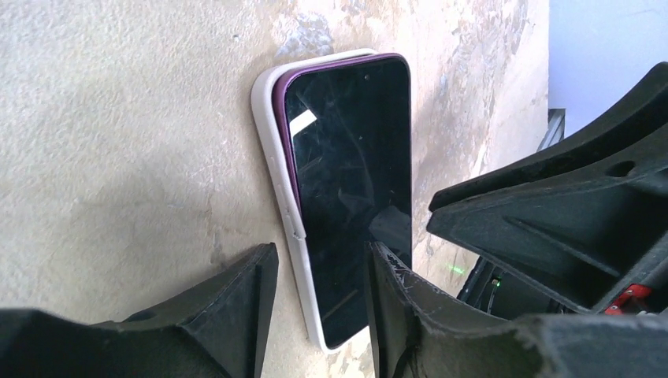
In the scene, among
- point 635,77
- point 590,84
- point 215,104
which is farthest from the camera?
point 590,84

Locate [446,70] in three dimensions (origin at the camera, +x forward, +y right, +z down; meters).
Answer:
(0.237, 0.075, -0.086)

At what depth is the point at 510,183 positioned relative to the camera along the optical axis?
166 millimetres

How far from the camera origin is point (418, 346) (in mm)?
61

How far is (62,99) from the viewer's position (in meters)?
0.09

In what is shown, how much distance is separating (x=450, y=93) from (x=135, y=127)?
210 mm

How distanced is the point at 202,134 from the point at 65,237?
0.05 meters

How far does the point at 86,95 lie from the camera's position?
9.5cm

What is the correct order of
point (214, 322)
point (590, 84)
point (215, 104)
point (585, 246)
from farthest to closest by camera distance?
point (590, 84)
point (585, 246)
point (215, 104)
point (214, 322)

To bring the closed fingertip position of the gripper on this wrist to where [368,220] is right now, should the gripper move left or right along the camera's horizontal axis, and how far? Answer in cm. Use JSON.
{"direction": "right", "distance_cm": 2.3}

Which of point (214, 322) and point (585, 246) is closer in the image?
point (214, 322)

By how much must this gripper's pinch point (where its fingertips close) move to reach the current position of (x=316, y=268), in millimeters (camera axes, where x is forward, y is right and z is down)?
(8, -3, 10)

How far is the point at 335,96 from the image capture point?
137 millimetres

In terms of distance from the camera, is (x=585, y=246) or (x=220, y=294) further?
(x=585, y=246)

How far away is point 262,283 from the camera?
0.12 meters

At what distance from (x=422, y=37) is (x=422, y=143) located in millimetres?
67

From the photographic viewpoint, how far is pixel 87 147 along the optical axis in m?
0.10

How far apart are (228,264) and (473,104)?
0.23 metres

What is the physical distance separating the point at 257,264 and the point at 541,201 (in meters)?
0.12

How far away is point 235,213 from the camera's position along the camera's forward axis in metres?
0.14

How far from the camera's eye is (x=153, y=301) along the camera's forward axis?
119 mm

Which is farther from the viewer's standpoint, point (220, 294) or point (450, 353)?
point (220, 294)

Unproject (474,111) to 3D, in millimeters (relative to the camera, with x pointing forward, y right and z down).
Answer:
(284, 114, -68)

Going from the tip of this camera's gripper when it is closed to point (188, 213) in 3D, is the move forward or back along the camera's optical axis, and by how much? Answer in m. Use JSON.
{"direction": "back", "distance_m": 0.025}

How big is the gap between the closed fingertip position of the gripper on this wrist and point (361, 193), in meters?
0.03

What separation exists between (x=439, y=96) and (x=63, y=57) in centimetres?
20.9

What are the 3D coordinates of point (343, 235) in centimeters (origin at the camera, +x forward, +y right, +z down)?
(16.3, 0.2, 2.0)
